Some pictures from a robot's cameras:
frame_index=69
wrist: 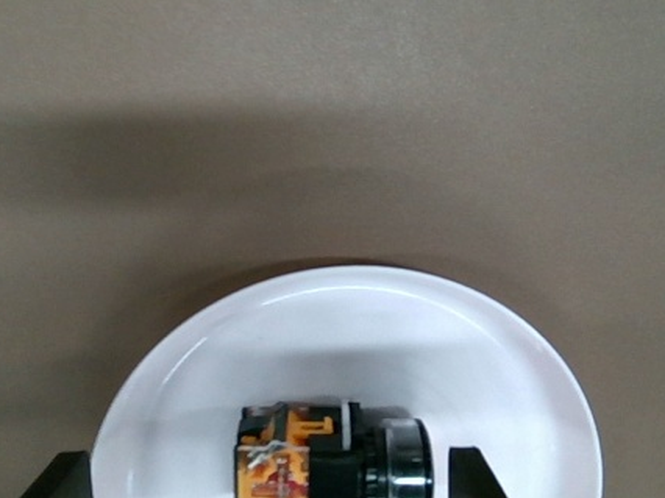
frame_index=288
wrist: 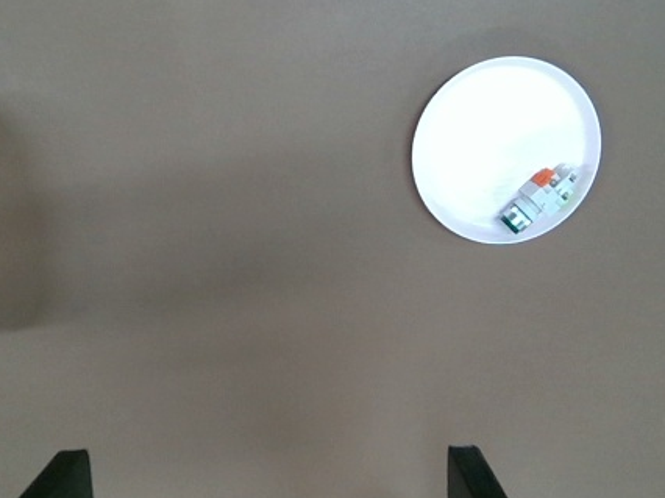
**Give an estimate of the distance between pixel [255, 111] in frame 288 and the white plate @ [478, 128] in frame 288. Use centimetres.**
22.2 centimeters

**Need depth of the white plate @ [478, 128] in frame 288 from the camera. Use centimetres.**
60.1 centimeters

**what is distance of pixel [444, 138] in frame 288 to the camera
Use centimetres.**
60.3 centimeters

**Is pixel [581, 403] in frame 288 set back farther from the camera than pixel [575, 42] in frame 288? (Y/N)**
Y

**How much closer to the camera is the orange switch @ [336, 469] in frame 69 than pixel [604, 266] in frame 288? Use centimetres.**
44.8 centimeters

